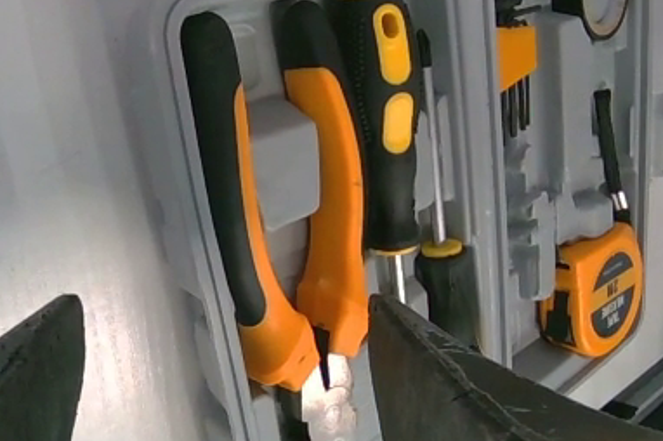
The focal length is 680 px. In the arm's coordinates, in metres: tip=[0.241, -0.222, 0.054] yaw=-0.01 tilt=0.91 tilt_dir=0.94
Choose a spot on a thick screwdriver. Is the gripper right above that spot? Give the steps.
Thick screwdriver: at (374, 19)
Where the gripper would land: (125, 273)
Offset right in the image ≈ 0.068 m
Offset up in the image ≈ 0.070 m
Image right, in the arm's axes = (cos(yaw), sin(yaw)) = (cos(-0.01), sin(-0.01)) = (1.000, -0.010)
Image up, in the arm's axes = (-sin(yaw), cos(yaw)) = (0.010, 1.000)
Move = offset right × image right + offset up × image up = 0.068 × (1.000, -0.010) + 0.070 × (0.010, 1.000) = (0.069, 0.069) m
Target = tip + move = (0.241, -0.222) + (0.069, 0.069) = (0.310, -0.153) m
Length of the move = √(0.069² + 0.069²) = 0.098 m
Lined up (within 0.02 m)? 0.098 ≥ 0.02, so no
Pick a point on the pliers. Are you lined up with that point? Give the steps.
Pliers: at (301, 348)
Where the gripper would land: (125, 273)
Offset right in the image ≈ 0.041 m
Offset up in the image ≈ -0.024 m
Image right, in the arm's axes = (cos(yaw), sin(yaw)) = (cos(-0.01), sin(-0.01)) = (1.000, -0.010)
Image up, in the arm's axes = (-sin(yaw), cos(yaw)) = (0.010, 1.000)
Move = offset right × image right + offset up × image up = 0.041 × (1.000, -0.010) + (-0.024) × (0.010, 1.000) = (0.041, -0.024) m
Target = tip + move = (0.241, -0.222) + (0.041, -0.024) = (0.282, -0.246) m
Length of the move = √(0.041² + (-0.024)²) = 0.048 m
Lined up (within 0.02 m)? 0.048 ≥ 0.02, so no
